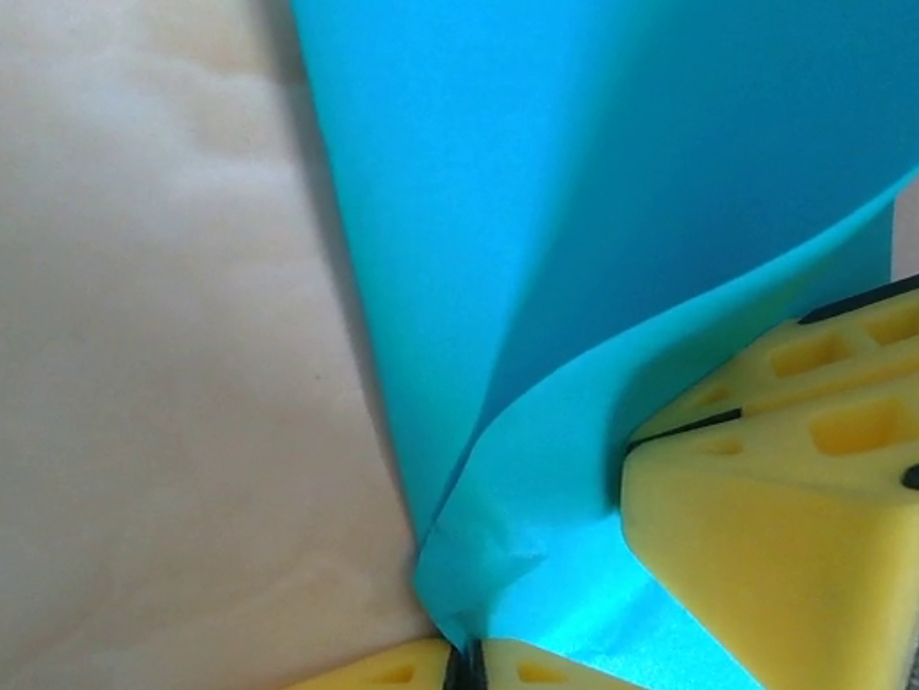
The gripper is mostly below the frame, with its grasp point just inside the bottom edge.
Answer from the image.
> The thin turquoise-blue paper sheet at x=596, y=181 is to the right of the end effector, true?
yes
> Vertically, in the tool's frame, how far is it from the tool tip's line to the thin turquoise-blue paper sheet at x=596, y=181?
6.1 centimetres up
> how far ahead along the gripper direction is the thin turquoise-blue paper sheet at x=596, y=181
about 1.5 centimetres
